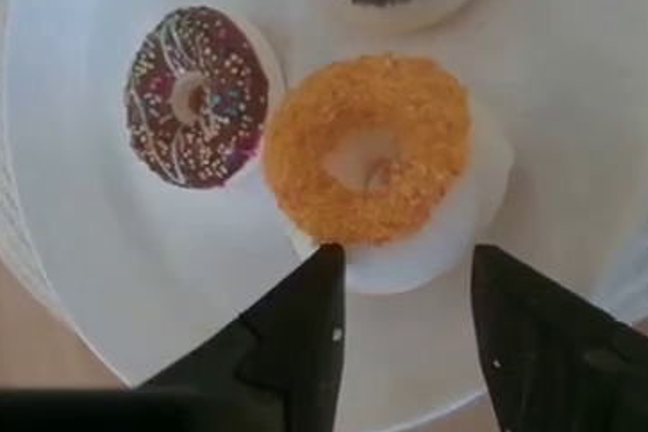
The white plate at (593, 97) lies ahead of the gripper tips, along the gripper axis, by 1.5cm.
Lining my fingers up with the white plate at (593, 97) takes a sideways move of 3.5cm to the right.
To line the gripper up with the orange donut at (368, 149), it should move 0.9cm to the left and 2.0cm up.
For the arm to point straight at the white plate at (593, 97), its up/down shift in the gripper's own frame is 3.2cm up.
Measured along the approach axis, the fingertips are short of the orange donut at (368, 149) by 1.8cm.
